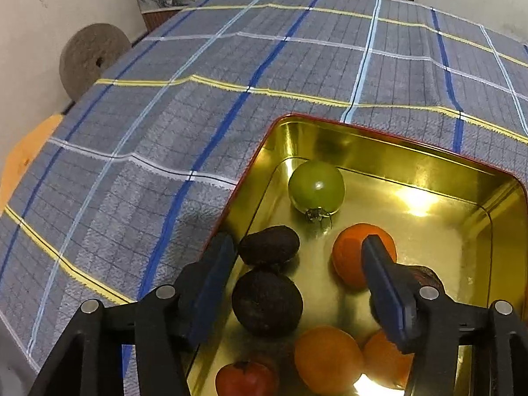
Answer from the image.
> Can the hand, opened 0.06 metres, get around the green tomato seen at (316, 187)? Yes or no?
yes
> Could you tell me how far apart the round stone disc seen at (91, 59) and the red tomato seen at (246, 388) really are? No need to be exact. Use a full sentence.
The real-world distance between the round stone disc and the red tomato seen at (246, 388) is approximately 1.56 metres.
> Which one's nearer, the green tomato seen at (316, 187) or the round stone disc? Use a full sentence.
Checking the green tomato seen at (316, 187) against the round stone disc, the one with less depth is the green tomato.
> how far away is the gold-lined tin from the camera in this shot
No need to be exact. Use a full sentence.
In this image, the depth of the gold-lined tin is roughly 0.14 metres.
